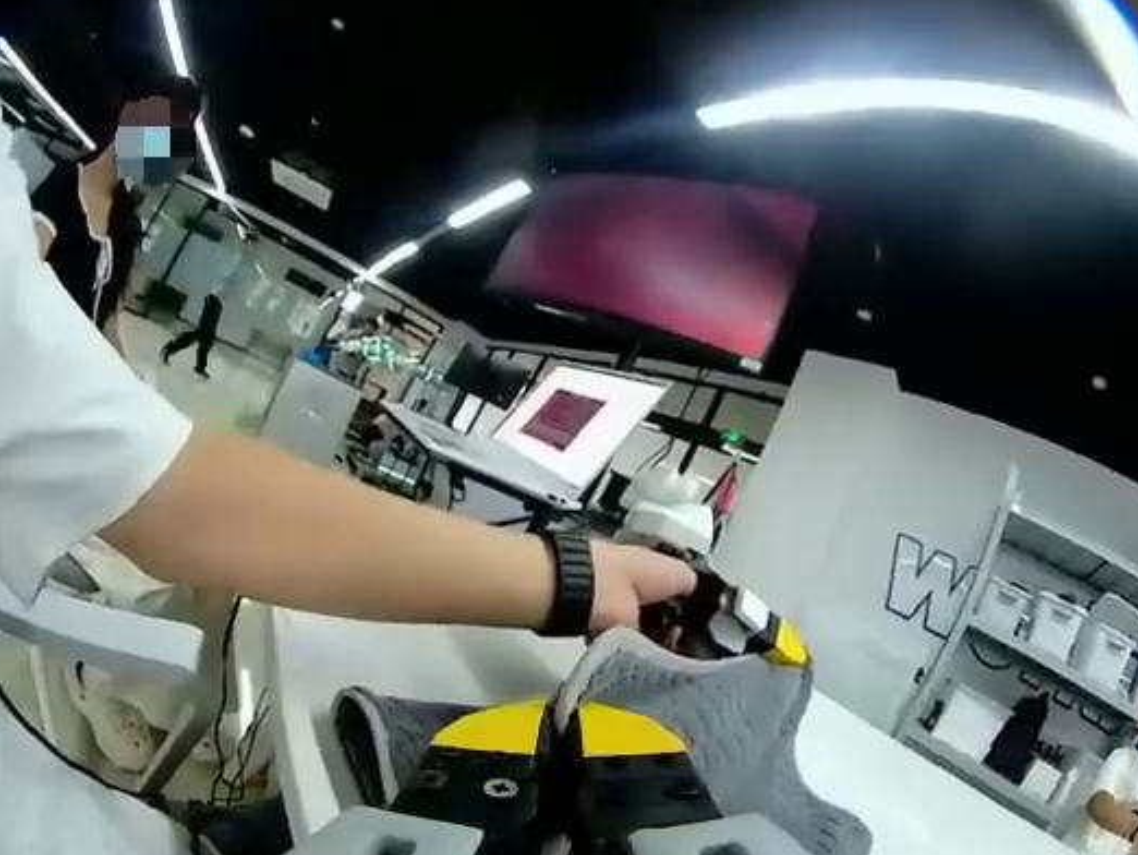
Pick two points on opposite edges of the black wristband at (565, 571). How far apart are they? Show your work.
Physical span ≈ 6.1 cm
Endpoints: (564, 636), (566, 533)
Span in the image = √((566 − 564)² + (636 − 533)²) = 103 px
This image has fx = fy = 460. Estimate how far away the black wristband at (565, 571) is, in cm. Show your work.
Distance = focal length × physical span / span in the image = 460 × 6.1 / 103 = 27.2 cm
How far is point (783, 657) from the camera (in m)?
0.30
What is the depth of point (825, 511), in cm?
245.1
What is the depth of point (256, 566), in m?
0.18
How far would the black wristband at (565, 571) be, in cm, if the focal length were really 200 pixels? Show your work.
Distance = focal length × physical span / span in the image = 200 × 6.1 / 103 = 11.8 cm
